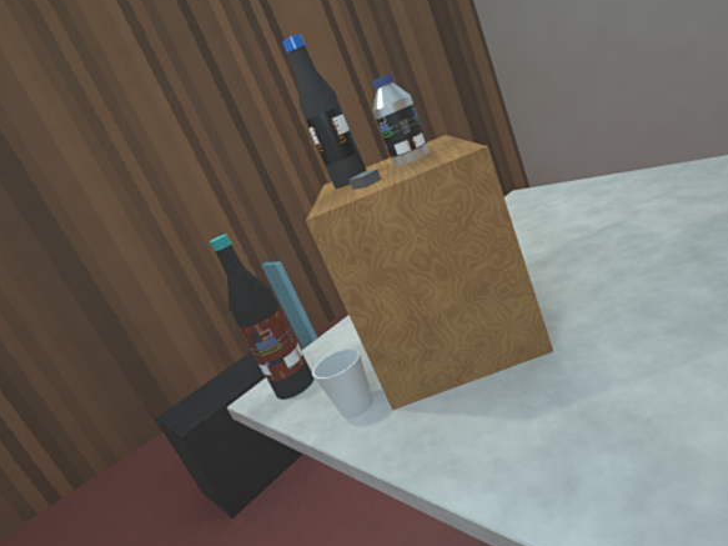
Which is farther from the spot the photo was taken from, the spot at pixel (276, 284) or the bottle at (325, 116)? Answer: spot at pixel (276, 284)
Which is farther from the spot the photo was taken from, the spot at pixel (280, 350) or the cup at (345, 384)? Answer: spot at pixel (280, 350)
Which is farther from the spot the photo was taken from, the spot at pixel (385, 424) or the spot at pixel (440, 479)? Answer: spot at pixel (385, 424)
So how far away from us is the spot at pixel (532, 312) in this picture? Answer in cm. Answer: 66.6
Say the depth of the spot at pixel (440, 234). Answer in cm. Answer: 63.1
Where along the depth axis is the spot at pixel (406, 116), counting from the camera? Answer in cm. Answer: 72.1
